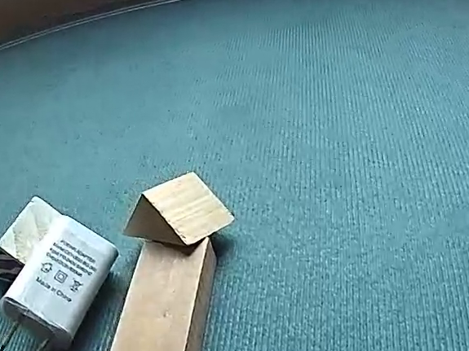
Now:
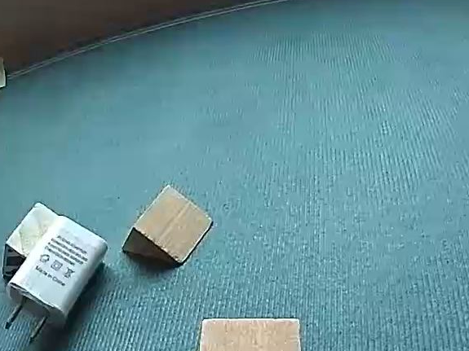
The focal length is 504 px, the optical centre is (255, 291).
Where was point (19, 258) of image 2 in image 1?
[14, 263]
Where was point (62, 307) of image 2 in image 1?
[68, 327]
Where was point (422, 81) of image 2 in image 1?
[463, 82]
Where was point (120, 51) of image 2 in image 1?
[122, 25]
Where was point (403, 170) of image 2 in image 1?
[453, 183]
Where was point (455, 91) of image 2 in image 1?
out of view
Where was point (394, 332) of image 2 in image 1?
out of view
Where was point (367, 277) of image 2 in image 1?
[424, 307]
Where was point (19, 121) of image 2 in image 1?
[10, 97]
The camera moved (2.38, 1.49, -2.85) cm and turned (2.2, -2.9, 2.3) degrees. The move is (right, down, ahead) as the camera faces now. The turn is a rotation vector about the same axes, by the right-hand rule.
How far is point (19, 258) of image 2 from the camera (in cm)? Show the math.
In image 1: (14, 263)
Lens distortion: too large to triangulate
Depth by eye: about 22.9 cm
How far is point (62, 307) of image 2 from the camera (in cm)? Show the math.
In image 1: (68, 327)
Lens distortion: too large to triangulate
Depth by eye: about 20.3 cm
